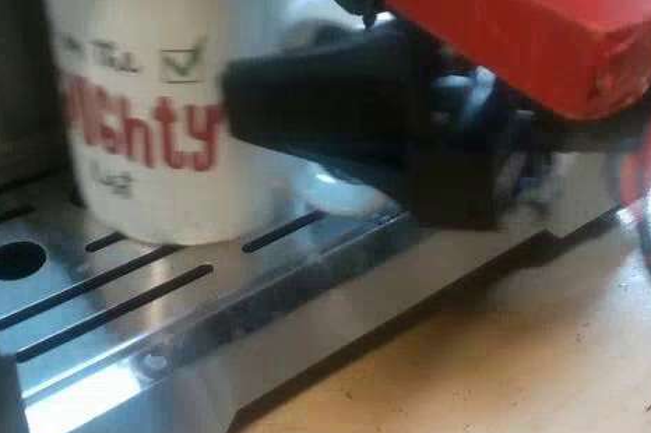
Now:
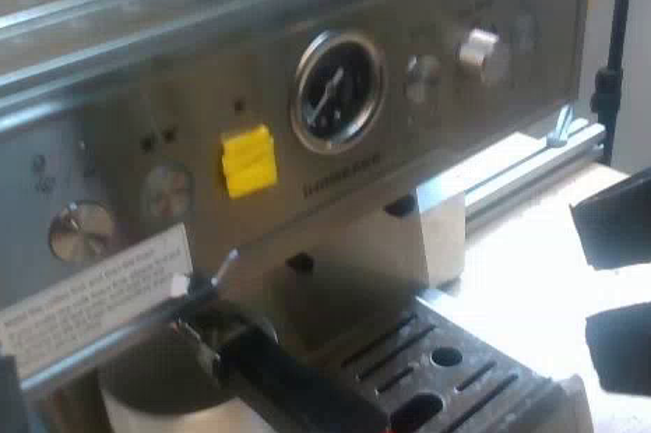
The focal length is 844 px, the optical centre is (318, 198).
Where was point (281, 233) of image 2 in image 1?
out of view
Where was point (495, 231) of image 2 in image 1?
out of view
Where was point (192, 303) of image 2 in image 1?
out of view
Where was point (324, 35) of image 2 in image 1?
out of view
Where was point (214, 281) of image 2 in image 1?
out of view
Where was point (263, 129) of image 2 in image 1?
out of view
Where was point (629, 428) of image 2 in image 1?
out of view
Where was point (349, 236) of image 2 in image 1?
out of view
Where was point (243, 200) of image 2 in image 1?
out of view
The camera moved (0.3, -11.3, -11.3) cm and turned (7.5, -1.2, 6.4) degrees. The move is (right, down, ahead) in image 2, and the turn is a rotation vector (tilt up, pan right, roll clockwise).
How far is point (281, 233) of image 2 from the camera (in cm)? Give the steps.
Match in image 1: out of view, so can't triangulate
Depth ≈ 30.2 cm
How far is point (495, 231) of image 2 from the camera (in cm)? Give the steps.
Match in image 1: out of view, so can't triangulate
Depth ≈ 70.1 cm
